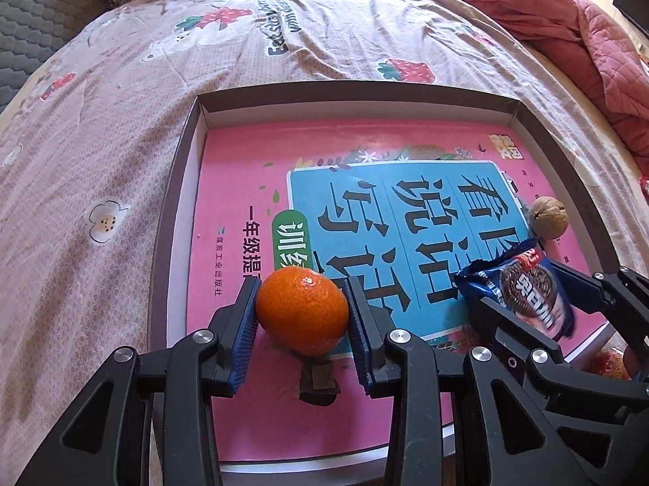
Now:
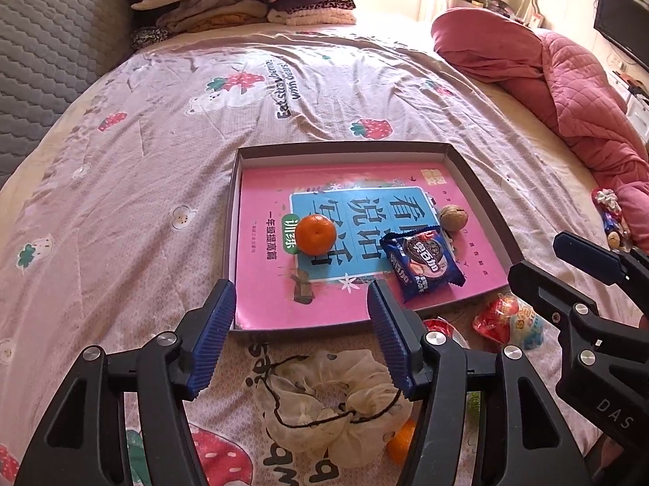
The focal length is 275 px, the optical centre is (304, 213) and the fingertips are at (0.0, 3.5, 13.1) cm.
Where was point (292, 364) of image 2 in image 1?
out of view
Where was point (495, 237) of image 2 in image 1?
[589, 244]
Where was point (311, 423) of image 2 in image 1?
out of view
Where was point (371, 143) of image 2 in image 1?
[416, 86]
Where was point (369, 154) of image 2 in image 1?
[414, 105]
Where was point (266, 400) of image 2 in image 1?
out of view
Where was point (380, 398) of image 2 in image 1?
out of view
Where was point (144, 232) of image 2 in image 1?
[57, 248]
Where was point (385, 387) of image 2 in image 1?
out of view
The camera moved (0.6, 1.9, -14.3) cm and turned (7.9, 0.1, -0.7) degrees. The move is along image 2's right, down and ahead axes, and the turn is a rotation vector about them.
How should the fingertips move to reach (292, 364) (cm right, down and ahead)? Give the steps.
Same point in image 1: out of view, so can't triangulate
Depth ≈ 18.5 cm
Right of the camera ≈ -0.9 cm
Down from the camera ≈ 11.4 cm
From the fingertips = (right, down, depth) − fingertips = (-0.9, 11.4, 18.5) − (0.0, 3.5, 13.1) = (-0.9, 7.9, 5.4) cm
Between the fingers? no
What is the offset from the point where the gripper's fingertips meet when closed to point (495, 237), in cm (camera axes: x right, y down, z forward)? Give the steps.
Same point in image 1: (589, 244)
Lens distortion: too large to triangulate
Depth ≈ 26.6 cm
Right of the camera ≈ 22.6 cm
Down from the camera ≈ 2.7 cm
From the fingertips = (right, down, depth) − fingertips = (22.6, 2.7, 26.6) − (0.0, 3.5, 13.1) = (22.6, -0.8, 13.5) cm
Between the fingers? no
